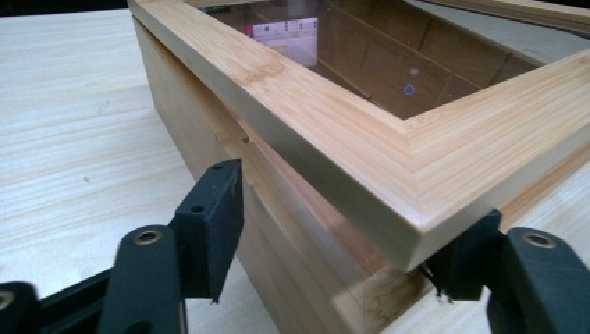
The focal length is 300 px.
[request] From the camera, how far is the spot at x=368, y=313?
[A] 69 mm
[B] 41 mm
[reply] A
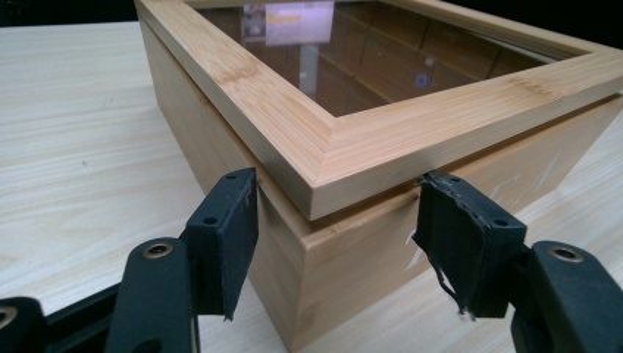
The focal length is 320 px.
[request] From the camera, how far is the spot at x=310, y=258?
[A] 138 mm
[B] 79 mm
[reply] B
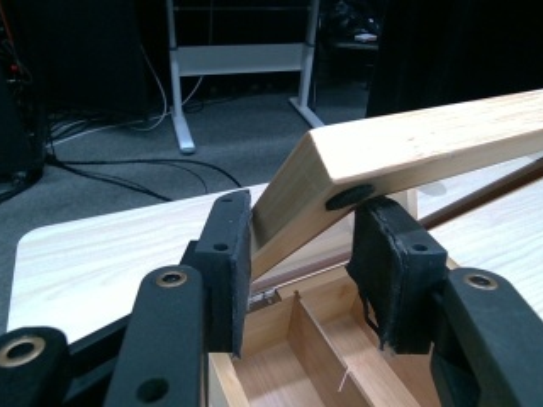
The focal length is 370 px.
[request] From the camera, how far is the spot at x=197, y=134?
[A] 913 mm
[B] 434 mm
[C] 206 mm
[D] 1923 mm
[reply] D
